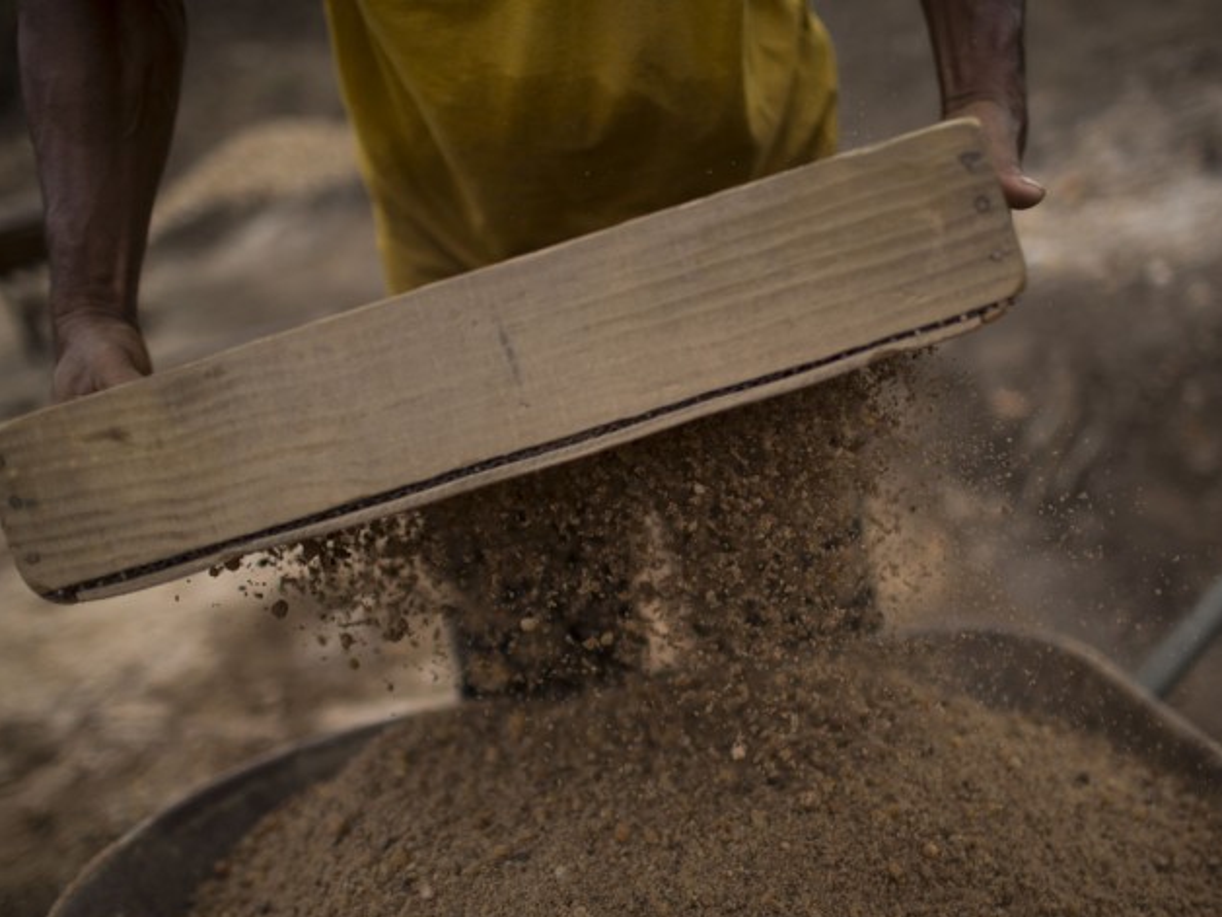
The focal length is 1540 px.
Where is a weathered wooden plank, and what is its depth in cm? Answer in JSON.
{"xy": [504, 365], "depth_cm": 86.6}
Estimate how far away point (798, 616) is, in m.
1.027
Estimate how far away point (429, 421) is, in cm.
87.3
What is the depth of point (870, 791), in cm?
104.2
